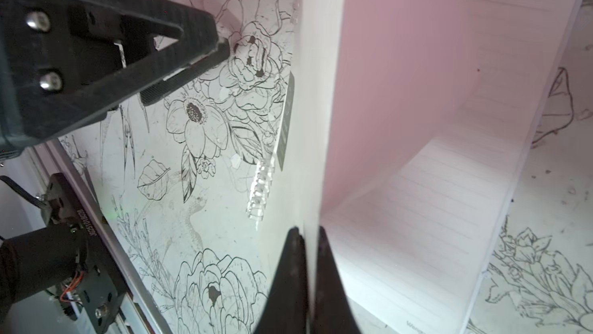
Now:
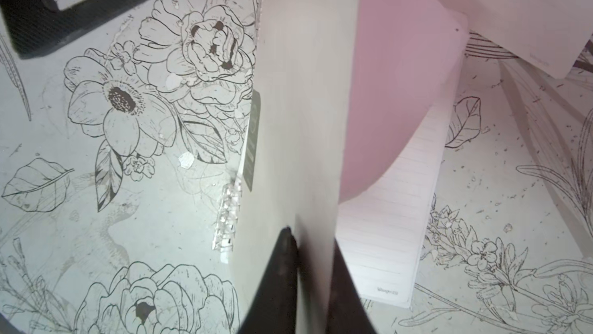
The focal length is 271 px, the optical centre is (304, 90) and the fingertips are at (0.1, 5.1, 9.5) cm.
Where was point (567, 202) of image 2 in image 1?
out of view
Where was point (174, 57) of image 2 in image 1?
[224, 73]
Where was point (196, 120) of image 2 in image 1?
[240, 125]
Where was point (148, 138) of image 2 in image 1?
[210, 142]
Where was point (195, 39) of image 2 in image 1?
[236, 55]
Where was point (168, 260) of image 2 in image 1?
[228, 251]
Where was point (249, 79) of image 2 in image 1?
[278, 83]
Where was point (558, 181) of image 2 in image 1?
out of view
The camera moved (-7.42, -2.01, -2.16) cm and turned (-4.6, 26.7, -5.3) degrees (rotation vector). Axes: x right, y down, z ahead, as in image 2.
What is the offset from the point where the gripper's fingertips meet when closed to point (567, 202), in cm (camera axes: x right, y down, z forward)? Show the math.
Same point in image 1: out of view, so can't triangulate
Estimated depth ≈ 20.3 cm
Right of the camera ≈ 19.8 cm
Down from the camera ≈ 7.9 cm
Offset = (right, down, depth) − fingertips = (19.8, 7.9, 20.3) − (0.1, 5.1, 9.5) = (19.7, 2.8, 10.8) cm
If I closed now, would that point be between the fingertips? no
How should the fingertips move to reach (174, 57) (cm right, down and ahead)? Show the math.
Same point in image 1: (224, 73)
Lens distortion: small
Corrected for the turn = (224, 73) rotated by (4.6, -26.7, 5.3) degrees = (52, 25)
Disparity in x = 52 − 174 = -122 px
Pixels from centre = 52 − 304 = -252 px
Depth = (focal length × move right − pixels from centre × move ahead) / disparity = (271 × (-7.42) − (-252) × (-2.16)) / (-122) = (-2010.82 − 544.32) / (-122) = -2555.14 / (-122) = 20.9 cm
Right of the camera ≈ -10.0 cm
Down from the camera ≈ -2.3 cm
Offset = (right, down, depth) − fingertips = (-10.0, -2.3, 20.9) − (0.1, 5.1, 9.5) = (-10.1, -7.4, 11.4) cm
If I closed now, would that point be between the fingertips? no
